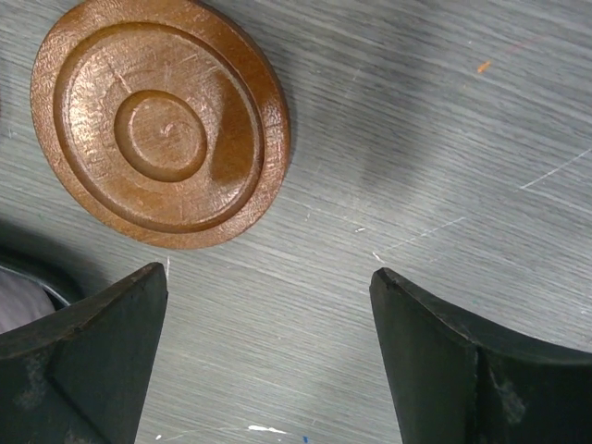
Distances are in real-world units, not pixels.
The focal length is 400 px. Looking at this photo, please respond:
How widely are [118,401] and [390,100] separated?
138 millimetres

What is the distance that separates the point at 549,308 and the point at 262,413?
18.8 centimetres

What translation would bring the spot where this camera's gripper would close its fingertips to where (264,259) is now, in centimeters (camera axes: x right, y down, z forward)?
(-0.6, -0.1, 5.5)

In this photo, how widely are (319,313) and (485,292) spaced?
0.276ft

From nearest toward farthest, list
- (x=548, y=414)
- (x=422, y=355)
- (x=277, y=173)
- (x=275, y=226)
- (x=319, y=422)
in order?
1. (x=548, y=414)
2. (x=422, y=355)
3. (x=277, y=173)
4. (x=275, y=226)
5. (x=319, y=422)

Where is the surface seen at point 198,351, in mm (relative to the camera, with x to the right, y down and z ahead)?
(-61, 81, 246)

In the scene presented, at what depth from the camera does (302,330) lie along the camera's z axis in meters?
0.228

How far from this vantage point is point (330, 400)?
0.849ft

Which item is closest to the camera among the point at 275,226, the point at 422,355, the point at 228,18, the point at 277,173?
the point at 422,355

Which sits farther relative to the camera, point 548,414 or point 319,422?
point 319,422

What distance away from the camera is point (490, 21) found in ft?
0.465

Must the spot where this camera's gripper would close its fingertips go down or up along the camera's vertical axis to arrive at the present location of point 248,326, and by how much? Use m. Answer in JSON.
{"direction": "down", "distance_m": 0.040}

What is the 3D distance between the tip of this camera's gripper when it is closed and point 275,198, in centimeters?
4.8

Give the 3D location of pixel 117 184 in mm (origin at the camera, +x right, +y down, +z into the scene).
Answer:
(-81, -17, 178)

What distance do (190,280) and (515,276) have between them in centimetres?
16.4

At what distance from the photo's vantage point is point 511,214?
17.9 cm

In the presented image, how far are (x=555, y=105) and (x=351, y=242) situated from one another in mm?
97

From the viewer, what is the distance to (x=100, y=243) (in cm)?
20.8

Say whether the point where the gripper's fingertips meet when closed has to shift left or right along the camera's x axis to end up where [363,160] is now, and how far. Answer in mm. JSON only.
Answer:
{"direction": "right", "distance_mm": 39}

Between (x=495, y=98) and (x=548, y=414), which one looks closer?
(x=548, y=414)

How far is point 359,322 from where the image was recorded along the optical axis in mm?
220

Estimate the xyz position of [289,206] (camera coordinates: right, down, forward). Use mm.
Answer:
(-3, -7, 187)

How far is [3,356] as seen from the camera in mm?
64

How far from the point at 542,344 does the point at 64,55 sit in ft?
0.582

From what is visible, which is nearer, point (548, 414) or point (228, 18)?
point (548, 414)

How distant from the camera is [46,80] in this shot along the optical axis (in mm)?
154

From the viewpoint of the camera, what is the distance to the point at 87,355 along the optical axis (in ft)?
0.277
